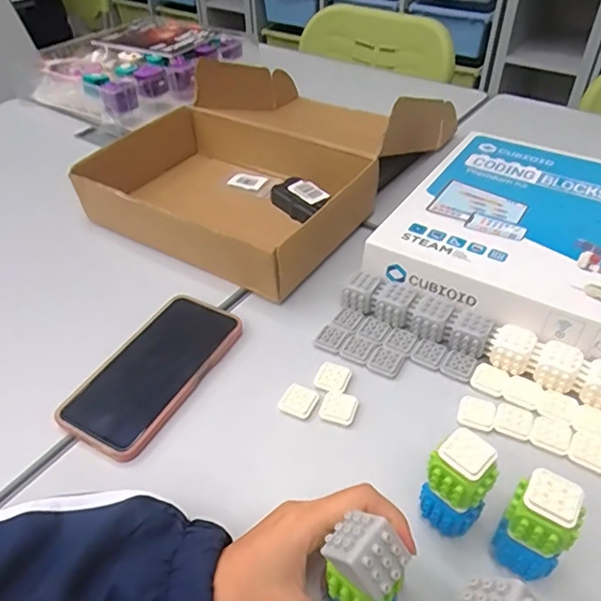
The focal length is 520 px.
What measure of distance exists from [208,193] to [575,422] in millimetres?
507

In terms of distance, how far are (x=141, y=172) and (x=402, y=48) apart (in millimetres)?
716

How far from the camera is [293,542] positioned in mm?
296

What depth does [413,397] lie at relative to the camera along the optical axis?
1.457ft

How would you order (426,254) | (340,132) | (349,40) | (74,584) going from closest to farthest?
(74,584), (426,254), (340,132), (349,40)

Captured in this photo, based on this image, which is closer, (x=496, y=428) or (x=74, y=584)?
(x=74, y=584)

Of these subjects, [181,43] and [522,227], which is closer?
[522,227]

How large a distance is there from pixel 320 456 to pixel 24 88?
0.942 metres

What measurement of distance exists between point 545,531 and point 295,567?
0.142 m

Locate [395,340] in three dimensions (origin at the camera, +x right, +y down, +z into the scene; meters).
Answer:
(0.088, 0.037, 0.486)

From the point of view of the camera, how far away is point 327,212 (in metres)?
0.531

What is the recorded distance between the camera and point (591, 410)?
42.2 cm

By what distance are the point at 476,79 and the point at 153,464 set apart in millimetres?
1752

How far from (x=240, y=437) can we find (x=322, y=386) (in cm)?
8.2

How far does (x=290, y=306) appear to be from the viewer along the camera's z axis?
0.536 m

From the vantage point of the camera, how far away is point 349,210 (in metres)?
0.577

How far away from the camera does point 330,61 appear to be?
1170 millimetres

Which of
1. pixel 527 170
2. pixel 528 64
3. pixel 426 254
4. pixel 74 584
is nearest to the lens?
pixel 74 584

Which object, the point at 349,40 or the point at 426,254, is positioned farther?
the point at 349,40

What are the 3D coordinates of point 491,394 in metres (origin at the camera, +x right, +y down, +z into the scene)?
(0.161, 0.079, 0.442)

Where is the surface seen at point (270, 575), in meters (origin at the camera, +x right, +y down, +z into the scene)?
(-0.017, 0.152, 0.290)

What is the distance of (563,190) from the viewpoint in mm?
580

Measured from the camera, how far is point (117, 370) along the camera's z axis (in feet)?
1.567
